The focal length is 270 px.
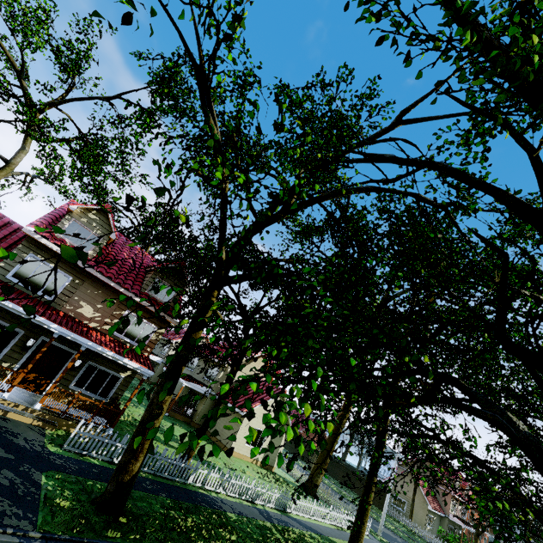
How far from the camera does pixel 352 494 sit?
38.7m

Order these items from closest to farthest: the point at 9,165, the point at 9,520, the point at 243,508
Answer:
1. the point at 9,520
2. the point at 243,508
3. the point at 9,165

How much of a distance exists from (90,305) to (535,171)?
56.2 feet

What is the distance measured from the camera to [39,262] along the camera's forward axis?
13.0 m

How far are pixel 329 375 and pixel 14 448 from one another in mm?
11028

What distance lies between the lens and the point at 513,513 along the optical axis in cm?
787

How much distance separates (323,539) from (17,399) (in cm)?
1717

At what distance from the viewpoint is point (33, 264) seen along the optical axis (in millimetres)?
12838

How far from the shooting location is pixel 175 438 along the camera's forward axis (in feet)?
63.1

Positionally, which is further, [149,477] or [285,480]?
[285,480]

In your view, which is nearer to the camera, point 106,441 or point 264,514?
point 106,441

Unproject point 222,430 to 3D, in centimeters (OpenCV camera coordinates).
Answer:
(-445, 1424, 2479)

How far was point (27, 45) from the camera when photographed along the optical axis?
23060 mm

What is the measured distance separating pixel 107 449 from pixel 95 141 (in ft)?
105

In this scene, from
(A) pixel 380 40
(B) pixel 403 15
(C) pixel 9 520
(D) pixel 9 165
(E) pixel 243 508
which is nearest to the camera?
(B) pixel 403 15

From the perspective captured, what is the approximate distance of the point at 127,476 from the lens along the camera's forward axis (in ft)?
28.5

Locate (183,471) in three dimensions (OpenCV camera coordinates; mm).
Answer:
(-4437, 10043, 13873)

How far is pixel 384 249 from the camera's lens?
12701mm

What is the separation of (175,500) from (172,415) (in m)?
16.0

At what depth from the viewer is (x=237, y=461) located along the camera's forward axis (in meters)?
22.0

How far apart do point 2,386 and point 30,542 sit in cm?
692

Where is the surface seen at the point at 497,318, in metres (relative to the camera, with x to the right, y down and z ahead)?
(3.23, 0.67, 3.94)
